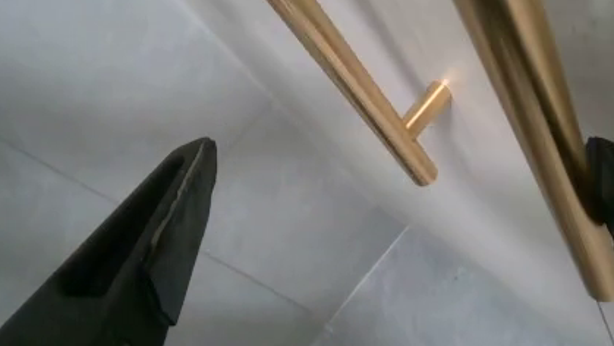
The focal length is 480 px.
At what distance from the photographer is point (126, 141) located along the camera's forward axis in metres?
0.566

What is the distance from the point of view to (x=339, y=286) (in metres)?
0.836

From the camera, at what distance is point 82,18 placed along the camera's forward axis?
49.2 cm

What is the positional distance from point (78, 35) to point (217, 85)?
0.485 feet

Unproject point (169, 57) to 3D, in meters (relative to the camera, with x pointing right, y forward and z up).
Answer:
(-0.148, 0.542, 0.126)

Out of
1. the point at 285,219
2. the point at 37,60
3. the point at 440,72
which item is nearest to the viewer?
the point at 440,72

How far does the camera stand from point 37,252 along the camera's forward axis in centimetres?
57.5

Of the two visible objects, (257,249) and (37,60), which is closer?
(37,60)

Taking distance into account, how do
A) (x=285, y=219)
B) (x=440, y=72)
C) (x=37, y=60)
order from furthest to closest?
1. (x=285, y=219)
2. (x=37, y=60)
3. (x=440, y=72)

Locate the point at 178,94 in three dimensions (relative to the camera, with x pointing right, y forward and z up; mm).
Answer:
(-145, 565, 90)

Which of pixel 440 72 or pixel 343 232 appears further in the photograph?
pixel 343 232

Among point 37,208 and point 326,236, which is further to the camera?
point 326,236

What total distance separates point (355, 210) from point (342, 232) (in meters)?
0.042

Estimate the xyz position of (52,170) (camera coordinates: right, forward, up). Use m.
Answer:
(-0.270, 0.547, 0.003)

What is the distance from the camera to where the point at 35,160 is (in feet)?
1.756

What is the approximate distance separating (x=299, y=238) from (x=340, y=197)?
0.089m

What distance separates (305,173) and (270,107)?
0.402ft

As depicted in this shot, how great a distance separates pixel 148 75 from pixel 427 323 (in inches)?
21.44

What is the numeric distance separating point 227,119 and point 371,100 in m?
0.450

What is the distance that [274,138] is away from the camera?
64.5cm

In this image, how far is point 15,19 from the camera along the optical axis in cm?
47.2

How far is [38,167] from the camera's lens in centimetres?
53.9

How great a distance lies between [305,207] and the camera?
0.726 meters
